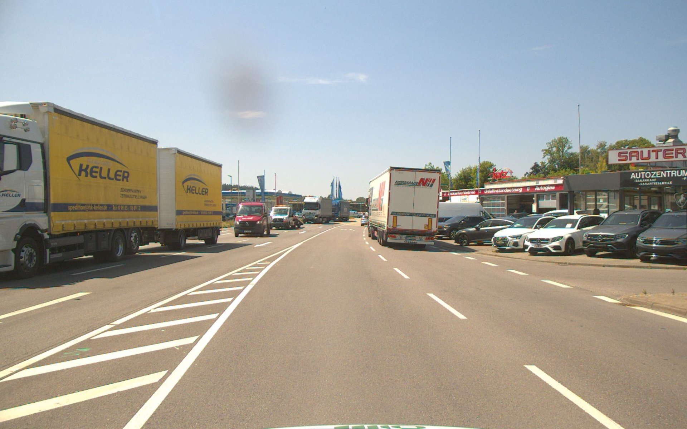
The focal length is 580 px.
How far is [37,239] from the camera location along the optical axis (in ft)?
44.4

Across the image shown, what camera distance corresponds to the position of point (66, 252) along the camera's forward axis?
15.2 meters

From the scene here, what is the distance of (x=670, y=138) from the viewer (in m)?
64.1

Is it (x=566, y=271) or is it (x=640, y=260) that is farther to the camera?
(x=640, y=260)

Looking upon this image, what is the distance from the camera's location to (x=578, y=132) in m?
59.3

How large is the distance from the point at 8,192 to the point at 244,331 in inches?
300

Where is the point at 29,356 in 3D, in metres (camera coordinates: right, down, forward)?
(-3.53, 1.53, 6.38)

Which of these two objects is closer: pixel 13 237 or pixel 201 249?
pixel 13 237

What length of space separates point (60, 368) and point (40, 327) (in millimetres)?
2346

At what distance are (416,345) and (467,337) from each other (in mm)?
963

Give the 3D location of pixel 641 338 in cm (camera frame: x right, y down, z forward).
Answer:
(393, 164, 777)

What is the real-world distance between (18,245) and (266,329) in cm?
765

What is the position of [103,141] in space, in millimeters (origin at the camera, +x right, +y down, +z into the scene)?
(-7192, -1936, 16899)

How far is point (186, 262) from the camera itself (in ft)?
62.0

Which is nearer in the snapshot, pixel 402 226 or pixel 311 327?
pixel 311 327

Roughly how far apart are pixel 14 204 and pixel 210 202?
15792 mm

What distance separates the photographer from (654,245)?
19.7 metres

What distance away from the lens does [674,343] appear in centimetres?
749

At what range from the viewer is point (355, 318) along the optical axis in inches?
354

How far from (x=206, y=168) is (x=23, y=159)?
15311 mm

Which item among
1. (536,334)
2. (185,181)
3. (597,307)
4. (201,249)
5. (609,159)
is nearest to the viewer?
(536,334)

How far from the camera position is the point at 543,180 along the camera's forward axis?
7407 cm

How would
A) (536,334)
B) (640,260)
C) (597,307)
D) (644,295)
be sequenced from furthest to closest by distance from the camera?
(640,260) → (644,295) → (597,307) → (536,334)
